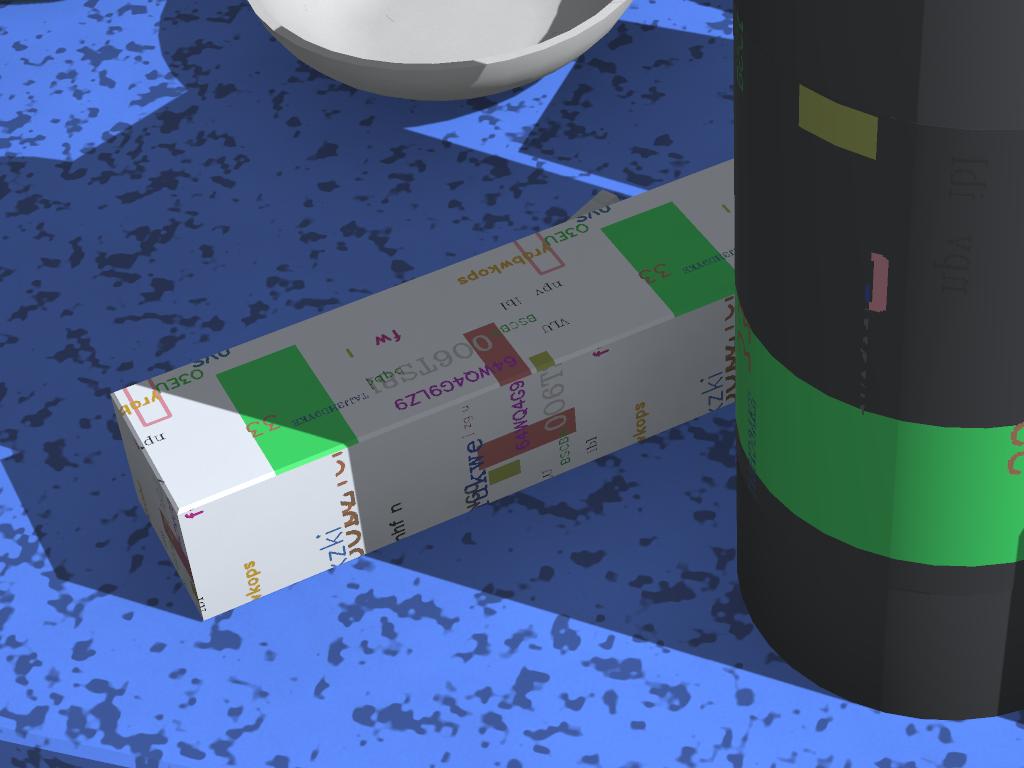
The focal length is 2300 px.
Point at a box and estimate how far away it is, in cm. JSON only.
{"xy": [438, 393], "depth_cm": 51.4}
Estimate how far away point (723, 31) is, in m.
0.670
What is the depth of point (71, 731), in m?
0.498
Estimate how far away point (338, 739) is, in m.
0.491
